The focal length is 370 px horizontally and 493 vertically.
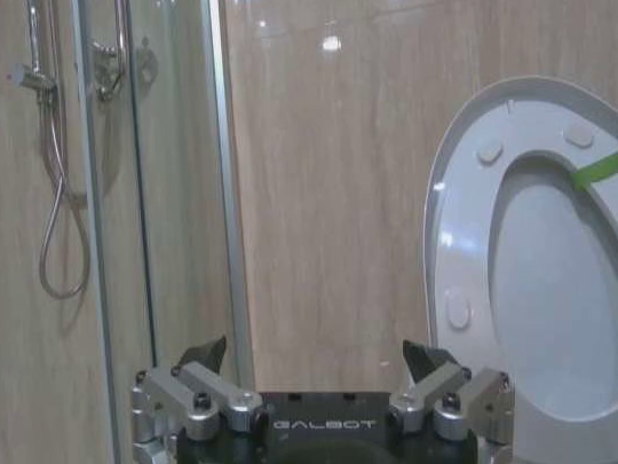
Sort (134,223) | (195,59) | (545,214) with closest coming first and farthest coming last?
(134,223) < (545,214) < (195,59)

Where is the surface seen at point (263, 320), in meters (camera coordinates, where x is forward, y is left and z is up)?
(0.936, 0.116, -0.167)

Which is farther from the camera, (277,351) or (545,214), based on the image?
(277,351)

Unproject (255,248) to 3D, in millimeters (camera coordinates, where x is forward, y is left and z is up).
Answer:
(948, 138, -31)

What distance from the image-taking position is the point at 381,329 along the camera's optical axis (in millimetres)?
894

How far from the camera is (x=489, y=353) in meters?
0.535

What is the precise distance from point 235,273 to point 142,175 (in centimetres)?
41.8

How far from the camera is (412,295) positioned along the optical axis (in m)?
0.885

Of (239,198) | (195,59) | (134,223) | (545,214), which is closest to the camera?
(134,223)

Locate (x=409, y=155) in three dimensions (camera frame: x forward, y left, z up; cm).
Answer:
(89.6, -23.9, 13.8)

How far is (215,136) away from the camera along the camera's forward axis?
2.992 feet

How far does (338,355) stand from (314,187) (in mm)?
316

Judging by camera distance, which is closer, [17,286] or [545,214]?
[545,214]

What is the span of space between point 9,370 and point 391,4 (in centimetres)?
128.2

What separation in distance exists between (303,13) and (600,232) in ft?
2.352

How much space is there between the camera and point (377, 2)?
90.3 centimetres

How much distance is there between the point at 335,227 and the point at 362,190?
3.65 inches

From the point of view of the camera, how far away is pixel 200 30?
90.7 centimetres

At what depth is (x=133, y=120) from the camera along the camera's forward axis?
562 millimetres

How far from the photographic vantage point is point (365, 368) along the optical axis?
2.932 feet

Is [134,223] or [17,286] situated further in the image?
[17,286]

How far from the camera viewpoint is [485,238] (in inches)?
22.98

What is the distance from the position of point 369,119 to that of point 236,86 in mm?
351
